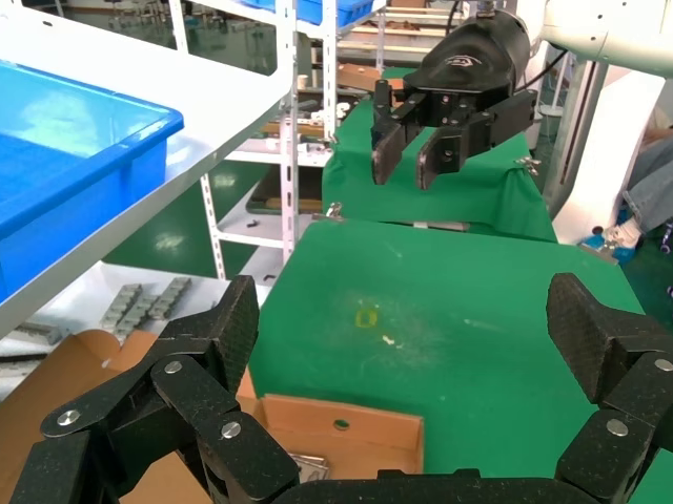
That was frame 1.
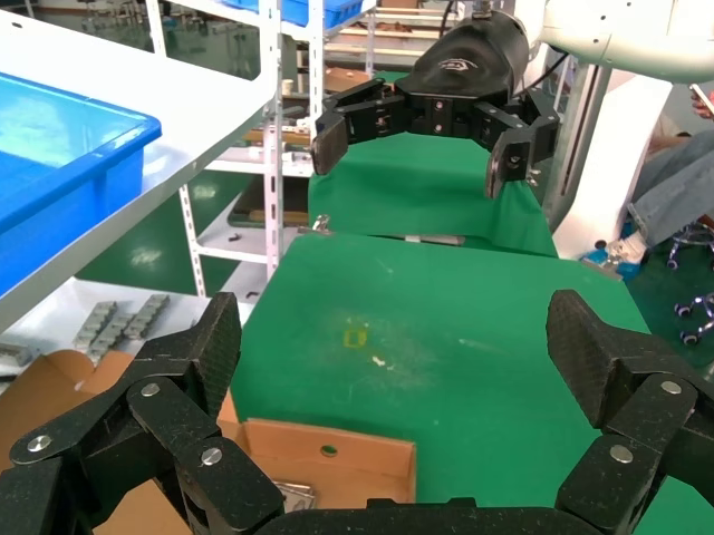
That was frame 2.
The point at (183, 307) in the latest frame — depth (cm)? 86.7
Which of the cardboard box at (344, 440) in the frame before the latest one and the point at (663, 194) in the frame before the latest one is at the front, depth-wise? cardboard box at (344, 440) in the frame before the latest one
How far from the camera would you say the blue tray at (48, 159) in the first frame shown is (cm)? 44.4
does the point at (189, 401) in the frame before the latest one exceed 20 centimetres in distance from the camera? nope
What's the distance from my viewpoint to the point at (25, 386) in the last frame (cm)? 45.7
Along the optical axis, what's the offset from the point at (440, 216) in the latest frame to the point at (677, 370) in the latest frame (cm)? -127.2
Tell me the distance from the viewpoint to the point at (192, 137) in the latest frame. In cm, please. 53.7
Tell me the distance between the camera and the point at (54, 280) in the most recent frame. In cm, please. 32.5
